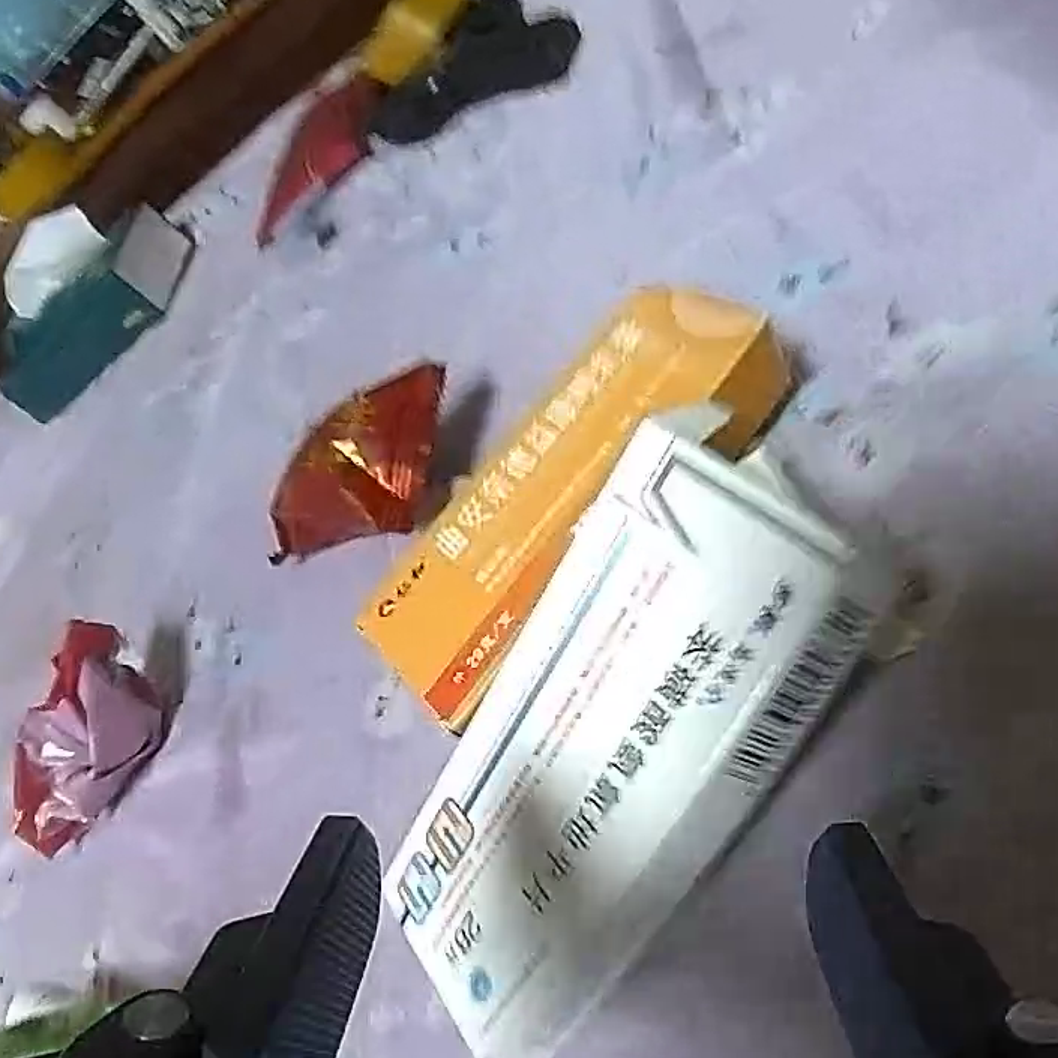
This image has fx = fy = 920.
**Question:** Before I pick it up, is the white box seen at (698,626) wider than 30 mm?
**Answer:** Yes.

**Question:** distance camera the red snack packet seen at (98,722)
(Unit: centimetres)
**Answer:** 26 cm from the camera.

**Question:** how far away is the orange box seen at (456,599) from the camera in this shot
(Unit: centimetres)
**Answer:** It's about 19 cm away.

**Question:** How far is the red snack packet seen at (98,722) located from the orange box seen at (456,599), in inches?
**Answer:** Estimated: 6 in.

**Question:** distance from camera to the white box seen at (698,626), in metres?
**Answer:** Around 0.15 m.

